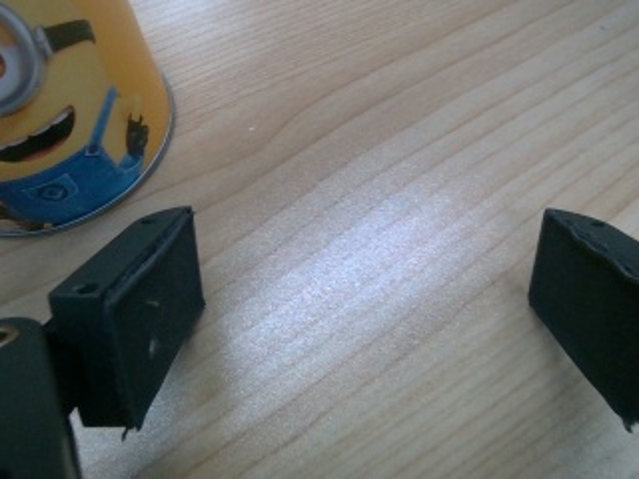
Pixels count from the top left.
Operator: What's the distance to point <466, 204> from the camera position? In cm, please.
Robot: 11.5 centimetres
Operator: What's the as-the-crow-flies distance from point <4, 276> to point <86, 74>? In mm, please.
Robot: 56 millimetres
